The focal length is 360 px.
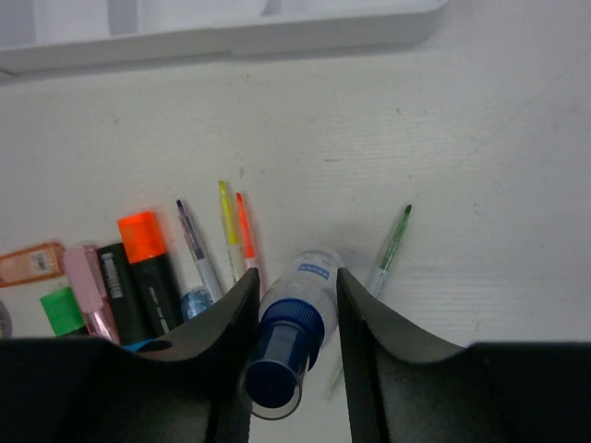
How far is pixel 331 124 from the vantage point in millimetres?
240

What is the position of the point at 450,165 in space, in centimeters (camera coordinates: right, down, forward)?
(9.4, -3.9, 23.1)

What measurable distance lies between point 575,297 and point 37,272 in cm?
37.2

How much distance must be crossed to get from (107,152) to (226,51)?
0.114m

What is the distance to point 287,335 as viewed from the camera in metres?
0.106

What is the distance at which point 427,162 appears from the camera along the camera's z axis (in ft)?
0.766

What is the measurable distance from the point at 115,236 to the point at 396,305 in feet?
0.685

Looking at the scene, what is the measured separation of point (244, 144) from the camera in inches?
9.81

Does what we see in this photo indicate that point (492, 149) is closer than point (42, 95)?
Yes

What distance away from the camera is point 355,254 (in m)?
0.245

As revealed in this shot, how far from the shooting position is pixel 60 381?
3.3 cm

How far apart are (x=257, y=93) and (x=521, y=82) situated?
6.58 inches

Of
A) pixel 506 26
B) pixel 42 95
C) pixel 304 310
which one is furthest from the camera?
pixel 42 95

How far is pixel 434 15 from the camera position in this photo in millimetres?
193

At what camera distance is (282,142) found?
24.5 cm

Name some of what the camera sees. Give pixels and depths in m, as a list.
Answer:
- green pen [392, 245]: 0.240 m
- small blue-capped bottle [295, 314]: 0.115 m

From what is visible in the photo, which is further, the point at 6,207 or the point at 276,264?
the point at 6,207

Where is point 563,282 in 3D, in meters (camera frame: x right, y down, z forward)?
(0.165, 0.035, 0.227)
